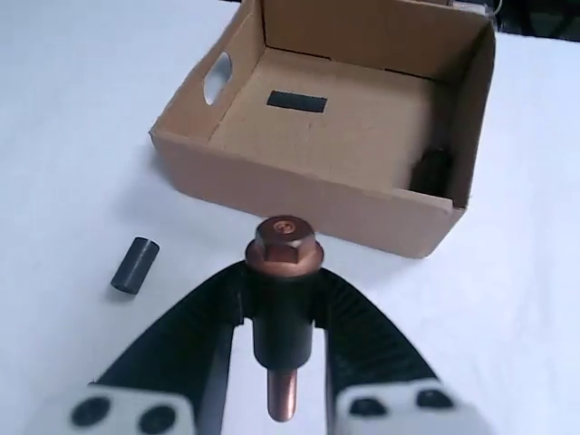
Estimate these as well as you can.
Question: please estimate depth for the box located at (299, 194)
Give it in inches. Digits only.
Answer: 9.9

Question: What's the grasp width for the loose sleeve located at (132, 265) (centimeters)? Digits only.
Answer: 1.7

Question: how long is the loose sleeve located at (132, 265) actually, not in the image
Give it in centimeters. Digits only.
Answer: 3.6

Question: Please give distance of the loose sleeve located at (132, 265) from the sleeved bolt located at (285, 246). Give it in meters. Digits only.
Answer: 0.178

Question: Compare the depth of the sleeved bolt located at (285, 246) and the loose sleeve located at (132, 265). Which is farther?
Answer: loose sleeve

